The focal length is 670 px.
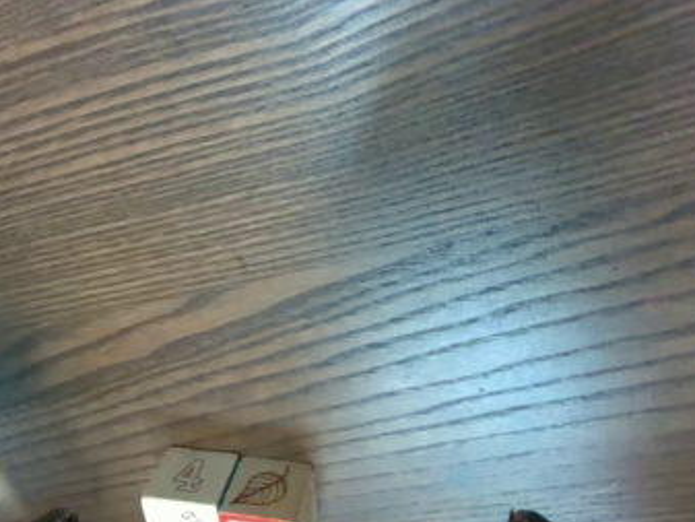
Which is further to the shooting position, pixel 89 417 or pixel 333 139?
pixel 89 417

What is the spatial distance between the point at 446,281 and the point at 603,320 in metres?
0.05

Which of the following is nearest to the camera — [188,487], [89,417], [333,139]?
[333,139]

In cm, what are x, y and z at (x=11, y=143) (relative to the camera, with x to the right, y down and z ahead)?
(-11.1, -3.9, 21.5)

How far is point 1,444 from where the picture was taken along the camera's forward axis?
0.933 ft

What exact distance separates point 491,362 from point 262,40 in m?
0.12

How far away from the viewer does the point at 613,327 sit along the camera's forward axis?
0.684ft

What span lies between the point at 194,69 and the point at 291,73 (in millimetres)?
29

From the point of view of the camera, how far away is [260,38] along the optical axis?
187 millimetres

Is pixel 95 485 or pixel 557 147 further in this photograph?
pixel 95 485

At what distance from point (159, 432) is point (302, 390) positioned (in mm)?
67

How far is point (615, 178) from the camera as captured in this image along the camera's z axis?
0.619 feet

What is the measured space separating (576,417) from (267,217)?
121mm

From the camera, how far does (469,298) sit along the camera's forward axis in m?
0.21

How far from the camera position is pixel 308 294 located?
22.1 cm

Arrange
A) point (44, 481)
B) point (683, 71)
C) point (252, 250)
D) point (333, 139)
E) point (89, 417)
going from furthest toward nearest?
point (44, 481)
point (89, 417)
point (252, 250)
point (333, 139)
point (683, 71)

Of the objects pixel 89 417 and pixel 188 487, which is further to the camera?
pixel 89 417

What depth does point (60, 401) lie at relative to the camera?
0.870 feet

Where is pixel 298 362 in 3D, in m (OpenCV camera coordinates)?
(-0.018, 0.036, 0.235)

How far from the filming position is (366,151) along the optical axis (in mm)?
196

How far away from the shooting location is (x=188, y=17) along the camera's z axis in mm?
187

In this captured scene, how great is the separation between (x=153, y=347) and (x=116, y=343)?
0.01m

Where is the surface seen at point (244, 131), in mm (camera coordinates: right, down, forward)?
(-31, -38, 200)
